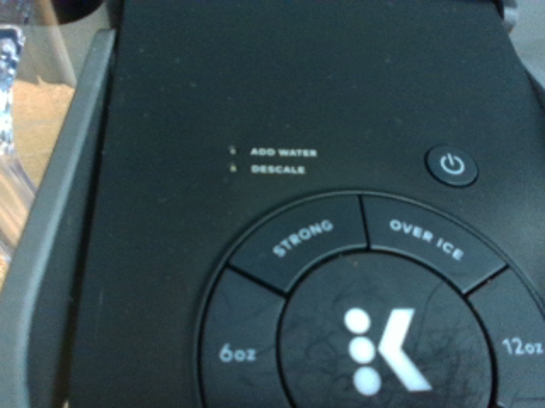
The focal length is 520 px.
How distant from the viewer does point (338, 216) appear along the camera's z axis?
0.355 feet

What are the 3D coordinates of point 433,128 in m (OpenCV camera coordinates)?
(0.037, -0.018, 0.127)

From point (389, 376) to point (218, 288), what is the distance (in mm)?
34

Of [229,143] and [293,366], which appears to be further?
[229,143]

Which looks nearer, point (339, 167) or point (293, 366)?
point (293, 366)

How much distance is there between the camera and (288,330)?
0.309ft

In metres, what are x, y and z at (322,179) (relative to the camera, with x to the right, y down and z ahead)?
(0.009, -0.005, 0.115)

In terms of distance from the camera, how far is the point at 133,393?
8.6 centimetres

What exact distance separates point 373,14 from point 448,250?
0.074 meters

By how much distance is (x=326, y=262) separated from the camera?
0.103 metres

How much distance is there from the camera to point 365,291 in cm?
10.0

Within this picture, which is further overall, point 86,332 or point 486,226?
point 486,226

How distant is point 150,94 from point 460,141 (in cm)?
7.4

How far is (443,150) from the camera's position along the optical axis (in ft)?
0.405

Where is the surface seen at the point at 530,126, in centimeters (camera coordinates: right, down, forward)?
(6.3, -1.9, 13.2)

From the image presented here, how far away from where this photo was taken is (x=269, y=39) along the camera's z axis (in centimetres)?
13.6

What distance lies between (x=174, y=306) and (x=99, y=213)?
2.5cm

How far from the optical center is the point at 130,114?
0.117 m

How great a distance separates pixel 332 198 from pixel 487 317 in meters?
0.038

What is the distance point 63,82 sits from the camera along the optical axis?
7.40 inches

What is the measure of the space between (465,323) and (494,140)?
0.166 feet
